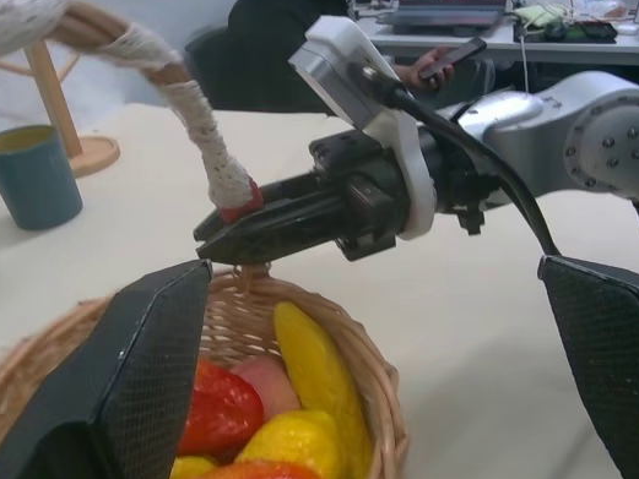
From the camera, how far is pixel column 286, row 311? 283 mm.
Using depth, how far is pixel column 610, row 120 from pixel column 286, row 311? 198 mm.
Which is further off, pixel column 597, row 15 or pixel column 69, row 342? Pixel column 597, row 15.
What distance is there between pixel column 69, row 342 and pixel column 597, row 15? 1408 mm.
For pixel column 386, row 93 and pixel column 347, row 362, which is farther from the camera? Pixel column 347, row 362.
